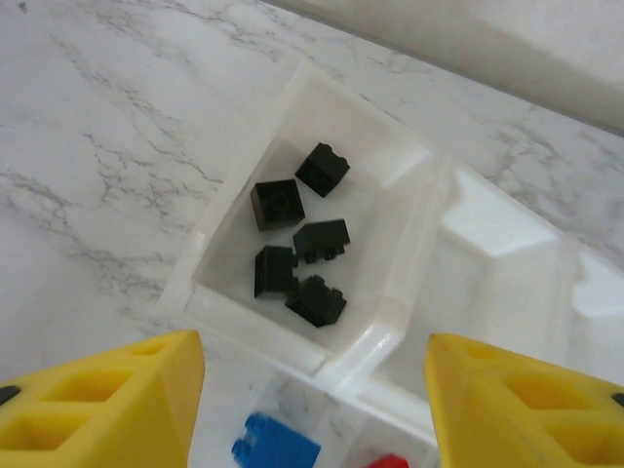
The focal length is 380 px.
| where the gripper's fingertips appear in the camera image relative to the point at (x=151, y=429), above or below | above |
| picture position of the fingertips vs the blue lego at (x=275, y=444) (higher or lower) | higher |
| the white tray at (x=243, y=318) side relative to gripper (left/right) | left |
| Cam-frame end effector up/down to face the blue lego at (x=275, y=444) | down |
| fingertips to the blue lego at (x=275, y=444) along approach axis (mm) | 63 |
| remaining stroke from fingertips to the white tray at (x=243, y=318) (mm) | 102 |
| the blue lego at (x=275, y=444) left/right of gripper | left |
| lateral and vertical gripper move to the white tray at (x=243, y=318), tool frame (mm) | left 43 / down 82 |
